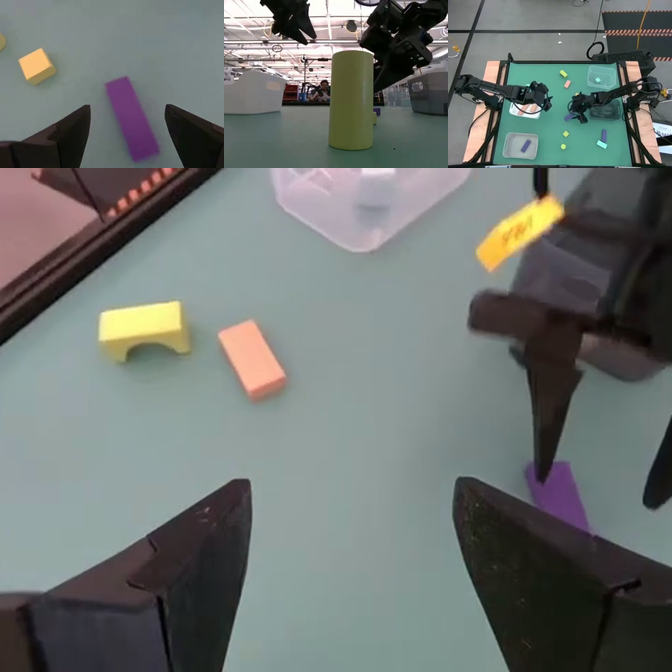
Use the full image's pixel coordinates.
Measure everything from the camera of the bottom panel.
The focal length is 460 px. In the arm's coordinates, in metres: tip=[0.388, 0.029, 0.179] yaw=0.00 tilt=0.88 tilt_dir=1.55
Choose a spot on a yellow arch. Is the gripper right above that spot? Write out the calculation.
Yellow arch: pixel (147, 328)
Where the gripper would land: (320, 614)
Error right in the picture ≈ -0.128 m
Error up in the picture ≈ 0.190 m
Picture right, in the arm's axes = (cos(yaw), sin(yaw)) = (cos(0.00), sin(0.00)) = (1.000, 0.000)
Picture up, in the arm's axes = (-sin(yaw), cos(yaw)) = (0.000, 1.000)
Move = error right * picture right + error up * picture up = -0.128 * (1.000, 0.000) + 0.190 * (0.000, 1.000) = (-0.128, 0.190) m
New position = tip + move = (0.388, 0.029) + (-0.128, 0.190) = (0.260, 0.219) m
Distance to move = sqrt((-0.128)^2 + 0.190^2) = 0.229 m
Lined up (within 0.02 m)? 0.229 >= 0.02, so no
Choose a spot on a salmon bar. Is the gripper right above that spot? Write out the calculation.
Salmon bar: pixel (252, 357)
Where the gripper would land: (320, 614)
Error right in the picture ≈ -0.051 m
Error up in the picture ≈ 0.173 m
Picture right, in the arm's axes = (cos(yaw), sin(yaw)) = (cos(0.00), sin(0.00)) = (1.000, 0.000)
Picture up, in the arm's axes = (-sin(yaw), cos(yaw)) = (0.000, 1.000)
Move = error right * picture right + error up * picture up = -0.051 * (1.000, 0.000) + 0.173 * (0.000, 1.000) = (-0.051, 0.173) m
New position = tip + move = (0.388, 0.029) + (-0.051, 0.173) = (0.337, 0.202) m
Distance to move = sqrt((-0.051)^2 + 0.173^2) = 0.180 m
Lined up (within 0.02 m)? 0.180 >= 0.02, so no
